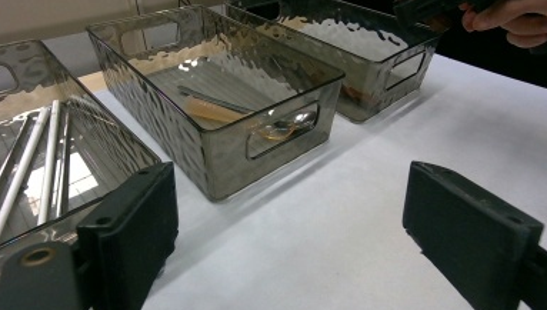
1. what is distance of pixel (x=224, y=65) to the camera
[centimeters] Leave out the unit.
43.9
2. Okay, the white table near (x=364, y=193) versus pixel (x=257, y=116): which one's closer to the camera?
pixel (x=257, y=116)
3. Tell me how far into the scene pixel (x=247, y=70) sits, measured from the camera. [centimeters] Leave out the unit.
40.3
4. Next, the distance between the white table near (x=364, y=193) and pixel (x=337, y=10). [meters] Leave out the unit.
0.332
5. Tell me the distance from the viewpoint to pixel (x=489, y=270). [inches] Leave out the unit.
2.7
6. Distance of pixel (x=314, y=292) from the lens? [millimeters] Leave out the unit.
208
